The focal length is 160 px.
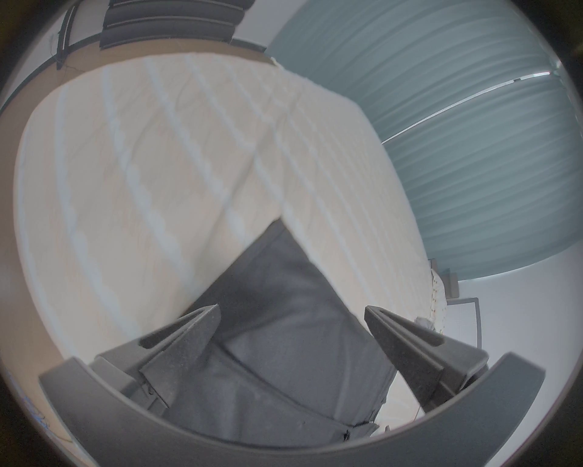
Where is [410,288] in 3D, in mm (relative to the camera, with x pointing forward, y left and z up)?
(554, -516, -238)

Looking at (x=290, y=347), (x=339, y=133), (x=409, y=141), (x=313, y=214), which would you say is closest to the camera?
(x=290, y=347)

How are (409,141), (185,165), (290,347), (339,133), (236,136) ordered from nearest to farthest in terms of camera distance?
1. (185,165)
2. (290,347)
3. (236,136)
4. (339,133)
5. (409,141)

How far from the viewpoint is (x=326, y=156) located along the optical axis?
0.341m

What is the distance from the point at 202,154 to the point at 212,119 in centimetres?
7.1

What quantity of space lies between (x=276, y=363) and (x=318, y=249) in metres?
0.173

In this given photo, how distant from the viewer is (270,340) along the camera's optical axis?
159mm

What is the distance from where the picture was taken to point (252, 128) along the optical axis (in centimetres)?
22.6

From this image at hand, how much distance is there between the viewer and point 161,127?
136 mm

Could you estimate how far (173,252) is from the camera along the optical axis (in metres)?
0.128

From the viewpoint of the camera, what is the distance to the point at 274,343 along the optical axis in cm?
16.1

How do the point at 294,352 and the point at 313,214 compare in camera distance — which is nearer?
the point at 294,352

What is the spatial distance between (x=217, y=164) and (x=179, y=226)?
9.1 centimetres

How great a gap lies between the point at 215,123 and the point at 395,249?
0.615 meters

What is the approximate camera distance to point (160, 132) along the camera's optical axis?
13.5 cm

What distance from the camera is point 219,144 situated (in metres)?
0.184

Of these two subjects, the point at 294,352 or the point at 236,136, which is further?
the point at 236,136

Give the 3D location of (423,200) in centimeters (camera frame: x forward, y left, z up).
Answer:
(117.2, -122.8, 30.6)

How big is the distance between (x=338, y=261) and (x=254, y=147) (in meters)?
0.237

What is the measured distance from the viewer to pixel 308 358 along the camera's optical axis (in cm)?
18.4

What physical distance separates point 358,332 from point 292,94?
0.577 meters

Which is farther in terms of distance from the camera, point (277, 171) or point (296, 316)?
point (277, 171)

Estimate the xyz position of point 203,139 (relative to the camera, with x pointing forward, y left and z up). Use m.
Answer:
(0.171, 0.113, 0.123)
